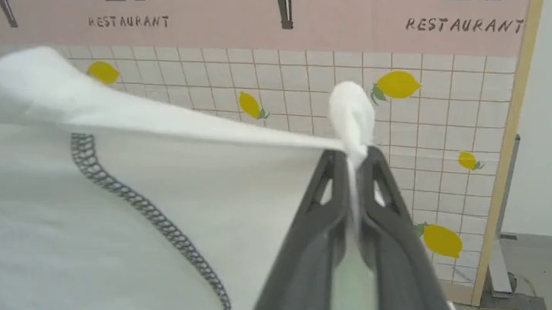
Quick one: depth of the spot at pixel (165, 0)? Write numbers in words.
sixty-five centimetres
If I'm looking through this camera, how far away is the spot at pixel (516, 219)? Write numbers in words.
eighty-six centimetres
Distance of the spot at pixel (525, 218) from the lens? Write numbers in words.
eighty-six centimetres
